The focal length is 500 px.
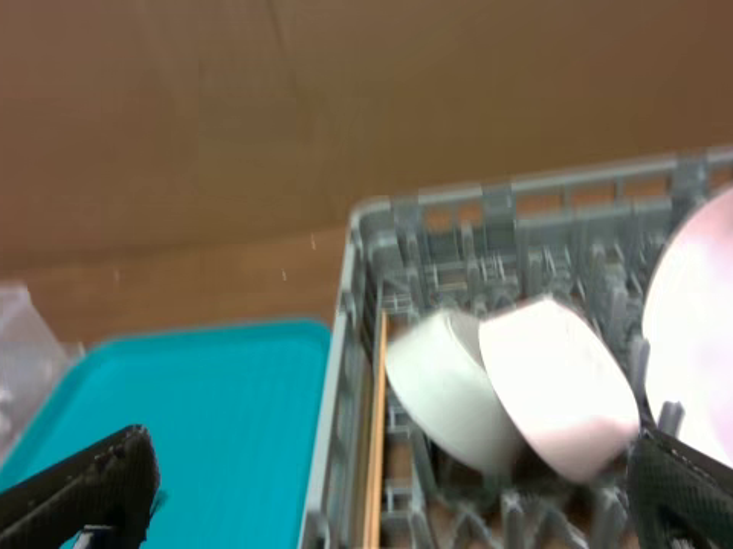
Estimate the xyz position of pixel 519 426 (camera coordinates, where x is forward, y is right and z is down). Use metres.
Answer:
(0.282, 0.089, 0.088)

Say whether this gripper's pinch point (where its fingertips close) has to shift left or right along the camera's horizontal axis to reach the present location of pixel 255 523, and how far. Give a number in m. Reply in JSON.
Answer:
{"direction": "left", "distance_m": 0.088}

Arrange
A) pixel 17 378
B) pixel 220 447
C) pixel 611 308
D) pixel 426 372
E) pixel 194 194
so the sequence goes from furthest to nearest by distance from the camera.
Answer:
pixel 194 194
pixel 17 378
pixel 220 447
pixel 611 308
pixel 426 372

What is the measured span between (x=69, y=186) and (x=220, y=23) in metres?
0.33

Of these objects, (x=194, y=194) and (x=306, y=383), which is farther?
(x=194, y=194)

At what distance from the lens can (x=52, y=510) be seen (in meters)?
0.07

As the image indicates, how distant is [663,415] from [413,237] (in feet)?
0.99

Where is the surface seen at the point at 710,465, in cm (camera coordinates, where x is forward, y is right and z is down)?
(7.3, 5.3, 2.9)

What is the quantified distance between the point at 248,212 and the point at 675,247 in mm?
536

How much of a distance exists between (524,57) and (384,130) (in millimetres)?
181

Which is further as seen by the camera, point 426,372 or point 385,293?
point 385,293

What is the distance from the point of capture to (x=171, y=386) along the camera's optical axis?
51.9cm

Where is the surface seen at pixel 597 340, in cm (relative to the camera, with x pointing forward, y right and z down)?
(33.7, 16.1, 4.6)

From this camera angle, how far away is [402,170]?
0.64 m

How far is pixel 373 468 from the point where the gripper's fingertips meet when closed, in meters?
0.29

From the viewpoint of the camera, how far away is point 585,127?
0.59m

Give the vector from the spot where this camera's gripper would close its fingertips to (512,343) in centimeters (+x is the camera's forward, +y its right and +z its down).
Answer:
(21.2, 8.7, 0.9)

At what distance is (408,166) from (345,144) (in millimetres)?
85

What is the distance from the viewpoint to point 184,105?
613 millimetres

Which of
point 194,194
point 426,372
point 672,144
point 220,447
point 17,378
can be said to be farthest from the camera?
point 194,194

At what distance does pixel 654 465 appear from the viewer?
8.4 centimetres

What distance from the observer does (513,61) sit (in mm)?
547

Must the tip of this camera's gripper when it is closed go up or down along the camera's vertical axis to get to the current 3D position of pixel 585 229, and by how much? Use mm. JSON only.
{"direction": "up", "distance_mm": 79}

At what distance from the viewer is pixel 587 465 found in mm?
282

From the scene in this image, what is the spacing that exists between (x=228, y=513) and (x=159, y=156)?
46.4cm

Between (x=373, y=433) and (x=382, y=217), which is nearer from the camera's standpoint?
(x=373, y=433)

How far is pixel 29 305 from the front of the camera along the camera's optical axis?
0.53m
